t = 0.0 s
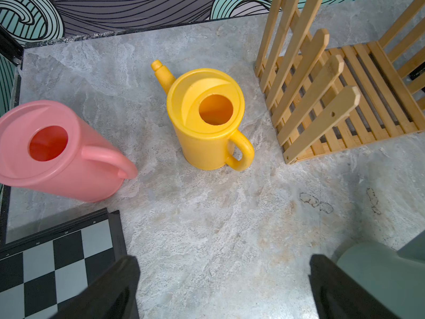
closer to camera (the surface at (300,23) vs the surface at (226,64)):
surface at (300,23)
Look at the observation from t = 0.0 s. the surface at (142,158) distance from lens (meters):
0.318
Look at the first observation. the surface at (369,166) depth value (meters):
0.309
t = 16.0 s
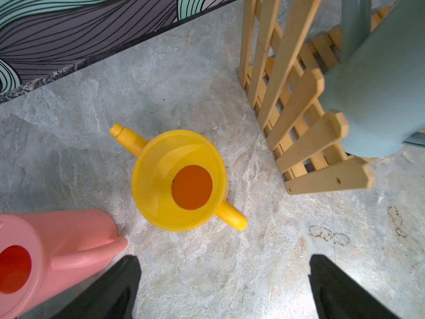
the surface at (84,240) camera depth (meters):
0.217
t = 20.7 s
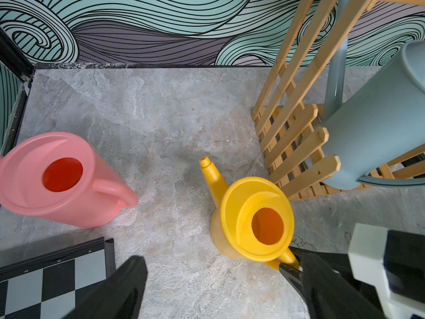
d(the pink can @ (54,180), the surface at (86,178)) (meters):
0.046
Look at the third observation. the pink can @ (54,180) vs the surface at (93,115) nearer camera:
pink can @ (54,180)
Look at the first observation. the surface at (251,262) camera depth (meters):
0.264
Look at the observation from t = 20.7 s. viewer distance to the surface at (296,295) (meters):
0.283
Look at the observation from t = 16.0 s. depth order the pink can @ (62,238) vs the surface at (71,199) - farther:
surface at (71,199)
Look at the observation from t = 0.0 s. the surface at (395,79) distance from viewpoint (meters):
0.349
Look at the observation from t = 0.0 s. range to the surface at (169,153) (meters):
0.320
